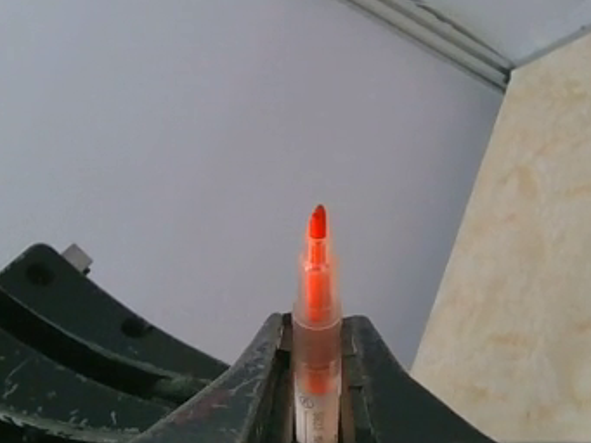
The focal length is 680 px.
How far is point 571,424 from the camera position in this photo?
18.41 inches

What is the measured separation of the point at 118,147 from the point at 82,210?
0.247 ft

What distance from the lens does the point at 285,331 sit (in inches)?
5.46

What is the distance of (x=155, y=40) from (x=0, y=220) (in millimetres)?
247

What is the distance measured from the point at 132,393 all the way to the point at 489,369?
1.532 feet

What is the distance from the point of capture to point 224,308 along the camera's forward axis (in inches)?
29.14

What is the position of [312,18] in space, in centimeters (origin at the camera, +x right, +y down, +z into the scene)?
(2.1, -23.7, 80.2)

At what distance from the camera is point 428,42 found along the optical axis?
0.83m

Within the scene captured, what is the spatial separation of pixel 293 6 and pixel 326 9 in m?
0.04

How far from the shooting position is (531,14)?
29.69 inches

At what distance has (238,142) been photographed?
76.3 cm

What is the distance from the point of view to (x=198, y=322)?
2.401 ft

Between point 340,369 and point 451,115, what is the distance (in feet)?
2.45

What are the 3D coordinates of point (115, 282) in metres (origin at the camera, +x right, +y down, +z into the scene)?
(-0.186, 0.064, 0.714)

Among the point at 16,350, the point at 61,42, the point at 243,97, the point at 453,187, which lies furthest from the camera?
the point at 453,187

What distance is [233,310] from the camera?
0.74 metres

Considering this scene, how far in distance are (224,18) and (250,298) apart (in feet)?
1.03

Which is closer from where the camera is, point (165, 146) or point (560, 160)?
point (560, 160)

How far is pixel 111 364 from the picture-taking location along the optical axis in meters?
0.19

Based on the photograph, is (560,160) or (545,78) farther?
(545,78)

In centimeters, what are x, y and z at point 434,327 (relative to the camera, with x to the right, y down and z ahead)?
(14.8, 11.3, 71.1)

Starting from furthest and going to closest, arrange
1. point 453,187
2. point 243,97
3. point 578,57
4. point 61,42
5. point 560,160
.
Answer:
point 453,187
point 243,97
point 61,42
point 578,57
point 560,160

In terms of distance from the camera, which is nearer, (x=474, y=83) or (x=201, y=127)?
(x=201, y=127)
